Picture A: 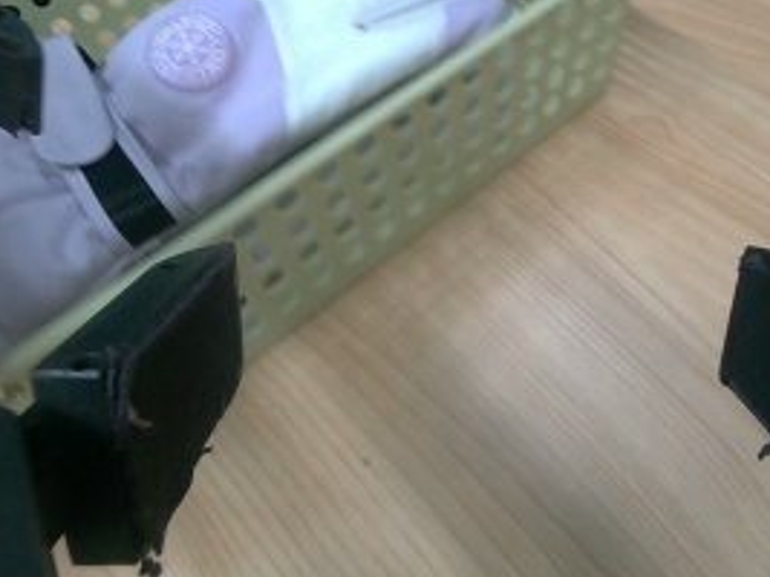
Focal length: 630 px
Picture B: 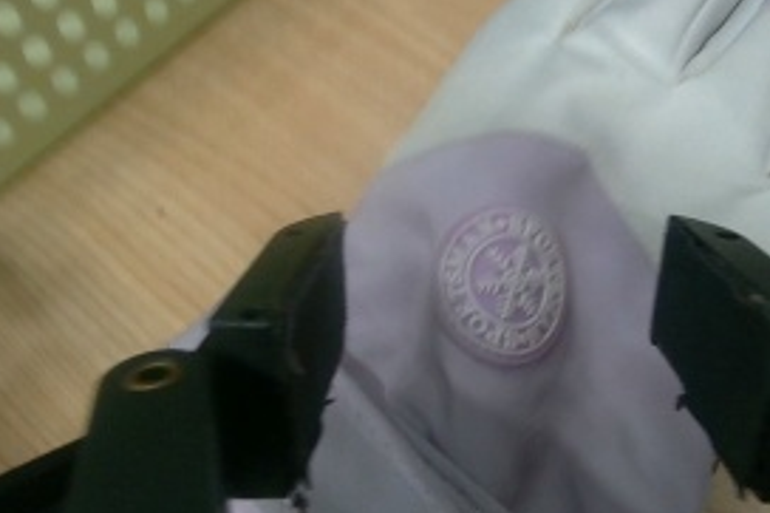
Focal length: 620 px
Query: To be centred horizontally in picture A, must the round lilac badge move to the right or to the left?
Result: Right.
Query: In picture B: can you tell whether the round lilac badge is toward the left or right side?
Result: Right.
